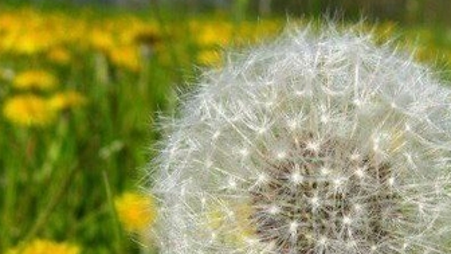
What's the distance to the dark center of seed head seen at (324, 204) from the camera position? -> approximately 13.4 centimetres
